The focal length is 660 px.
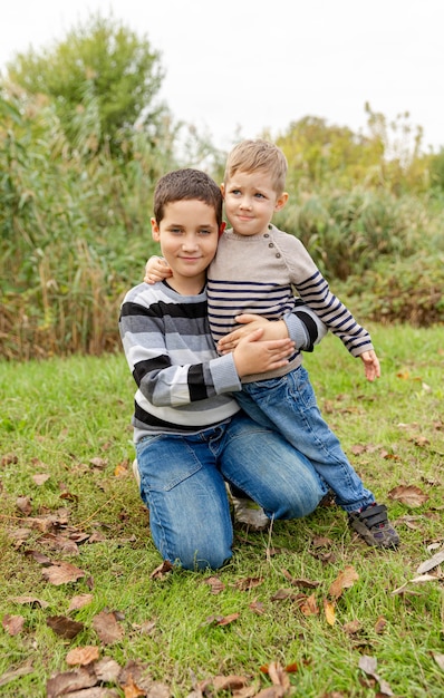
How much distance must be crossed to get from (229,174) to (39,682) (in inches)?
68.5

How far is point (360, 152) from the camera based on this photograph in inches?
664

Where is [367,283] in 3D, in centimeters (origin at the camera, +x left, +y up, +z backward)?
(-159, 71, -719)

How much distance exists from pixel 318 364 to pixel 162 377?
270 cm

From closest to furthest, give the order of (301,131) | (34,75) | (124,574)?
(124,574), (301,131), (34,75)

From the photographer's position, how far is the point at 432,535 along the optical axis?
247 cm

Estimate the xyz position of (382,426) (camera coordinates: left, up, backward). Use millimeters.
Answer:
(-898, -435, -3682)

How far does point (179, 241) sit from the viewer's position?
2424 mm

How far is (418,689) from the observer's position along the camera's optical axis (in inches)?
63.9

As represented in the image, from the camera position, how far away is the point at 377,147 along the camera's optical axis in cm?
1169

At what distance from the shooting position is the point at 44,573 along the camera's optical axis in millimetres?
2309

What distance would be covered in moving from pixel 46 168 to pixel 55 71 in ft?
71.4

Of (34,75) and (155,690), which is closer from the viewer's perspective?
(155,690)

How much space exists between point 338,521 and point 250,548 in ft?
1.35

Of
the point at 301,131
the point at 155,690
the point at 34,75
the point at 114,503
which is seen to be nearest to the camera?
the point at 155,690

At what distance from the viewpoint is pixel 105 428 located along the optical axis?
12.3 ft

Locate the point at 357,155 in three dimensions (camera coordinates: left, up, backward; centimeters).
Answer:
(-360, 514, -1742)

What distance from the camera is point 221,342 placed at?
245 centimetres

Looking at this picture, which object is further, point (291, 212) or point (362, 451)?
point (291, 212)

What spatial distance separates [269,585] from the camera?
7.19ft

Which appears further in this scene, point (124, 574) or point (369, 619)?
point (124, 574)

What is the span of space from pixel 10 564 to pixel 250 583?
89 centimetres

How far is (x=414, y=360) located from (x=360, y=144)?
13.5 meters
